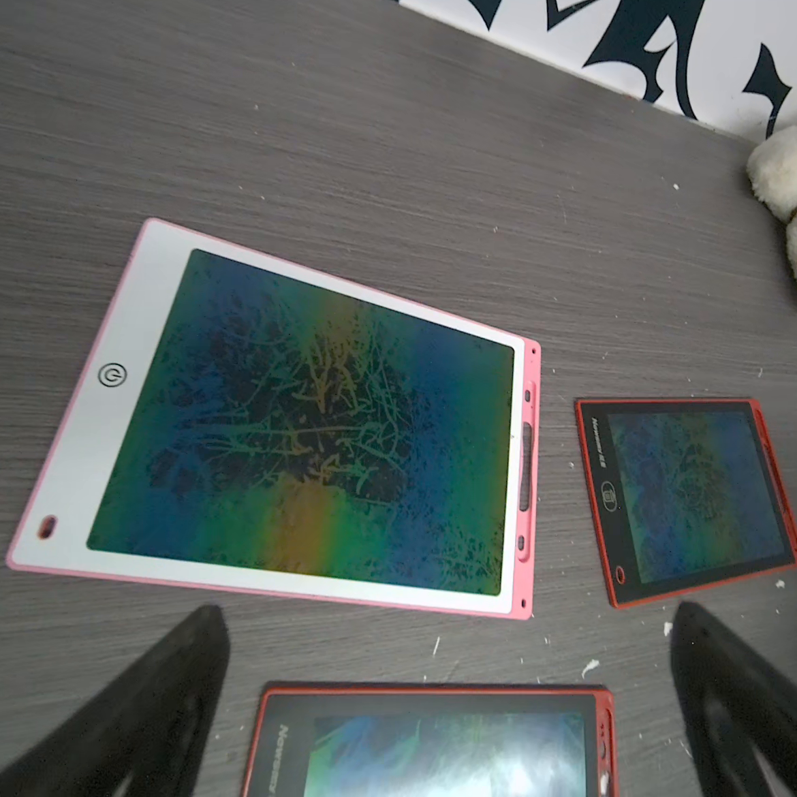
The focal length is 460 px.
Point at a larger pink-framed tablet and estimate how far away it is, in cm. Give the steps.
Position in the image: (293, 443)
Endpoints: (73, 393), (536, 438)
Apparent span = sqrt((536 - 73)^2 + (438 - 393)^2) = 465 px
Physical span: about 28.9 cm
Distance = focal length * physical span / apparent span = 460 * 28.9 / 465 = 28.6 cm
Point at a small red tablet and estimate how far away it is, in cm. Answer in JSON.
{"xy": [684, 483], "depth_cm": 38.3}
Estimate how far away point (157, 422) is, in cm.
25.4
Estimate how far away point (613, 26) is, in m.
0.495
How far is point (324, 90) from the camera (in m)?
0.373
